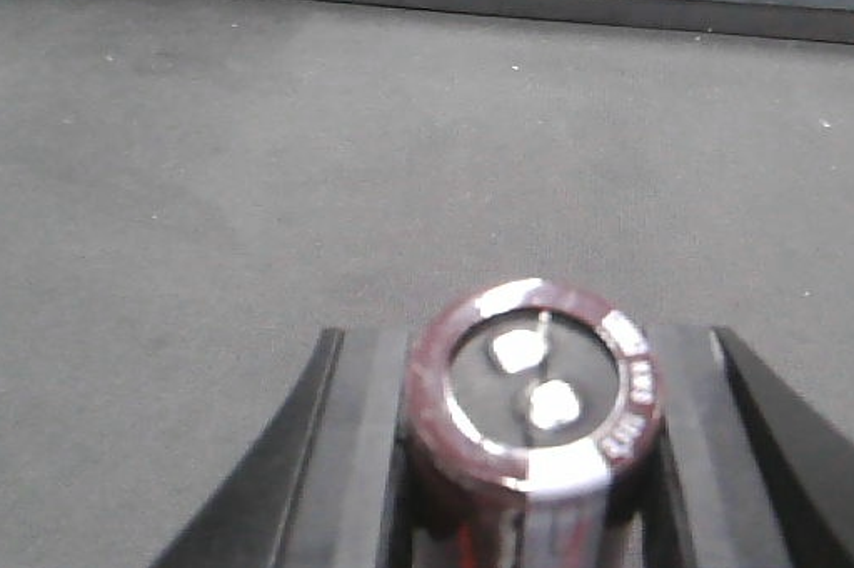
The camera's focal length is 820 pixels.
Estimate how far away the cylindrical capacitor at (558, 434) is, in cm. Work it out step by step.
True span ~ 2.6 cm
Opposite edges: (411, 434), (656, 434)
Span in pixels = 656 - 411 = 245 px
Depth = focal length * true span / span in pixels = 820 * 2.6 / 245 = 8.7 cm
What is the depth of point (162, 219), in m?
0.646
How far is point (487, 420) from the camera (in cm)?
8.9
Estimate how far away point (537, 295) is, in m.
0.106
